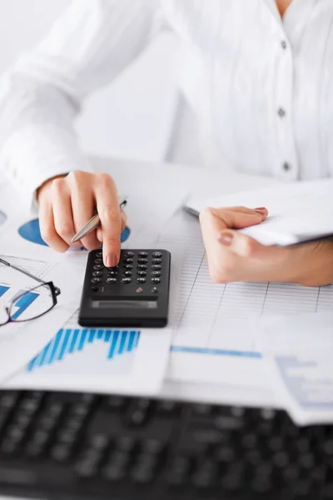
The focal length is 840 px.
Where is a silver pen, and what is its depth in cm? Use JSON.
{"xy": [93, 223], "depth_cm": 82.6}
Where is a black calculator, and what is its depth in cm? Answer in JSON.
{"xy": [126, 290], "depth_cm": 76.5}
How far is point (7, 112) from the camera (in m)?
1.012
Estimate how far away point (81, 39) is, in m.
1.052
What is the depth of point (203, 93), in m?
1.100
